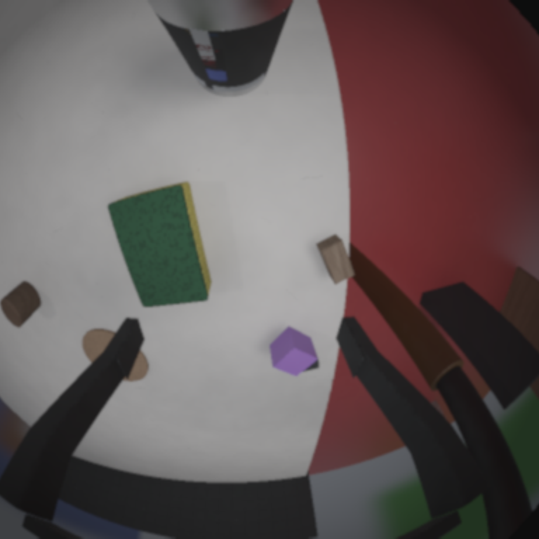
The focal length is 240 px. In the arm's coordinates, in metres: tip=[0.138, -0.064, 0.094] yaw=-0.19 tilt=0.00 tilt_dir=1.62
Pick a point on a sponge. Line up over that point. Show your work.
Sponge: pixel (162, 246)
Where the gripper would land: (239, 253)
Offset right in the image ≈ -0.059 m
Offset up in the image ≈ 0.020 m
Image right, in the arm's axes = (cos(yaw), sin(yaw)) = (cos(-0.19), sin(-0.19)) = (0.982, -0.189)
Image up, in the arm's axes = (-sin(yaw), cos(yaw)) = (0.189, 0.982)
Move = offset right × image right + offset up × image up = -0.059 × (0.982, -0.189) + 0.020 × (0.189, 0.982) = (-0.054, 0.031) m
Goal = tip + move = (0.138, -0.064) + (-0.054, 0.031) = (0.084, -0.033) m
Length of the move = √((-0.054)² + 0.031²) = 0.062 m
Already lined up (within 0.02 m)? 0.062 ≥ 0.02, so no
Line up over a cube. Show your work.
Cube: pixel (292, 351)
Where the gripper would land: (239, 253)
Offset right in the image ≈ 0.052 m
Offset up in the image ≈ -0.089 m
Image right, in the arm's axes = (cos(yaw), sin(yaw)) = (cos(-0.19), sin(-0.19)) = (0.982, -0.189)
Image up, in the arm's axes = (-sin(yaw), cos(yaw)) = (0.189, 0.982)
Move = offset right × image right + offset up × image up = 0.052 × (0.982, -0.189) + (-0.089) × (0.189, 0.982) = (0.034, -0.097) m
Goal = tip + move = (0.138, -0.064) + (0.034, -0.097) = (0.172, -0.161) m
Length of the move = √(0.034² + (-0.097)²) = 0.103 m
Already lined up (within 0.02 m)? 0.103 ≥ 0.02, so no
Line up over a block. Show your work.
Block: pixel (336, 258)
Where the gripper would land: (239, 253)
Offset right in the image ≈ 0.084 m
Offset up in the image ≈ 0.004 m
Image right, in the arm's axes = (cos(yaw), sin(yaw)) = (cos(-0.19), sin(-0.19)) = (0.982, -0.189)
Image up, in the arm's axes = (-sin(yaw), cos(yaw)) = (0.189, 0.982)
Move = offset right × image right + offset up × image up = 0.084 × (0.982, -0.189) + 0.004 × (0.189, 0.982) = (0.083, -0.012) m
Goal = tip + move = (0.138, -0.064) + (0.083, -0.012) = (0.221, -0.076) m
Length of the move = √(0.083² + (-0.012)²) = 0.084 m
Already lined up (within 0.02 m)? 0.084 ≥ 0.02, so no
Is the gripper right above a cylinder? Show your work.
Cylinder: pixel (20, 303)
Where the gripper would land: (239, 253)
Offset right in the image ≈ -0.271 m
Offset up in the image ≈ -0.044 m
Image right, in the arm's axes = (cos(yaw), sin(yaw)) = (cos(-0.19), sin(-0.19)) = (0.982, -0.189)
Image up, in the arm's axes = (-sin(yaw), cos(yaw)) = (0.189, 0.982)
Move = offset right × image right + offset up × image up = -0.271 × (0.982, -0.189) + (-0.044) × (0.189, 0.982) = (-0.274, 0.008) m
Goal = tip + move = (0.138, -0.064) + (-0.274, 0.008) = (-0.136, -0.056) m
Length of the move = √((-0.274)² + 0.008²) = 0.274 m
Lined up (within 0.02 m)? 0.274 ≥ 0.02, so no
